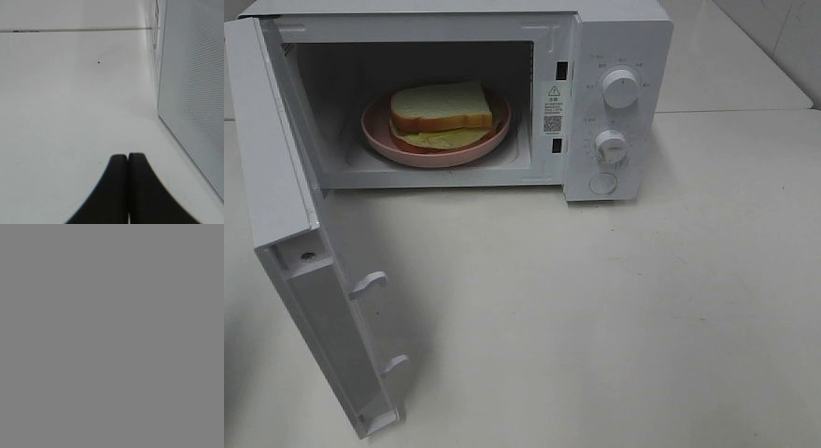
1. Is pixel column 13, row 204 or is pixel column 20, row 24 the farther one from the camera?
Pixel column 20, row 24 is more distant.
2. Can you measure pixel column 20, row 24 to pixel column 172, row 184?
approx 46.8 centimetres
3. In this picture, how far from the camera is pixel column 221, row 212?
Roughly 36.2 centimetres.
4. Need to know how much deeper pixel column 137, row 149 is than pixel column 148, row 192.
Close to 34.2 centimetres.
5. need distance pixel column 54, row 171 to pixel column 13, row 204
It's about 6.3 centimetres.
